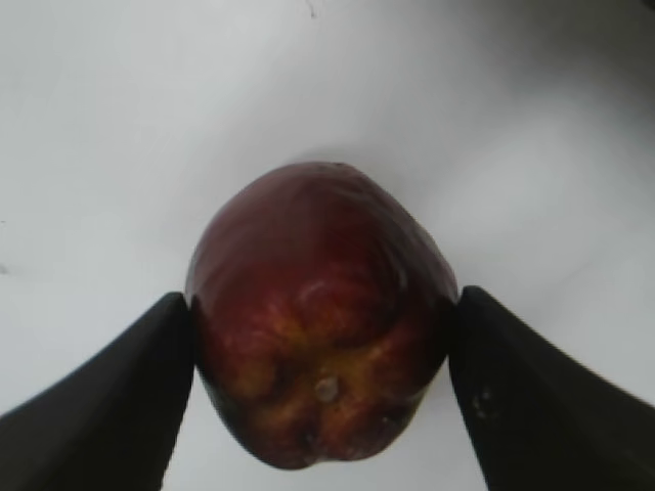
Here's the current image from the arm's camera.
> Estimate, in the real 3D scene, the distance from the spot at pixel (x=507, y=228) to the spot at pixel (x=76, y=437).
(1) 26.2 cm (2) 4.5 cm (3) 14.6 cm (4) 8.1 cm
3
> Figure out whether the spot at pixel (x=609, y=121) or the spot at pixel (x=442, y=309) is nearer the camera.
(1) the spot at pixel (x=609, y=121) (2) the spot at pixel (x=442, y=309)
2
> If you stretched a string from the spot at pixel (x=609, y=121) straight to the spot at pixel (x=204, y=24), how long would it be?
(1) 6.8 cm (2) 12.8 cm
2
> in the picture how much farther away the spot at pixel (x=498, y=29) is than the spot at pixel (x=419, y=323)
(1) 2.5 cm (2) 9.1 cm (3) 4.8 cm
3
